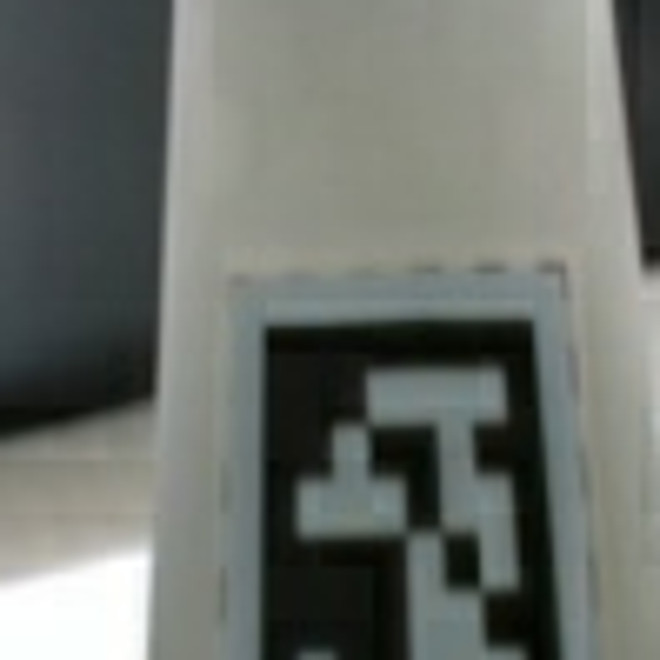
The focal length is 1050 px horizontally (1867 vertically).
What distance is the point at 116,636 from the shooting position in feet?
0.770

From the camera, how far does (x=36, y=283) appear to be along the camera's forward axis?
232 millimetres

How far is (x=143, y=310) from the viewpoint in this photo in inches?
9.27

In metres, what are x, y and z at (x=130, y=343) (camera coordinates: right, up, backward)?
(-0.045, -0.002, -0.238)

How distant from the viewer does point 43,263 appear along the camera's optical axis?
23.1 cm

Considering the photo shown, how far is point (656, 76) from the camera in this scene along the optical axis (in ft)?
0.728

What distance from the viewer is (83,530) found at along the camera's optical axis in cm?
23.1

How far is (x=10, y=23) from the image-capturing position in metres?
0.213

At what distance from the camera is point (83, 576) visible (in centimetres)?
23.0

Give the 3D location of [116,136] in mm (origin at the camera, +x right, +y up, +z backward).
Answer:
(-45, 23, -222)

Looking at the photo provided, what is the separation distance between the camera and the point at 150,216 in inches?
8.99

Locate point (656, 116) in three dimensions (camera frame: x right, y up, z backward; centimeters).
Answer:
(6.9, 2.5, -22.5)
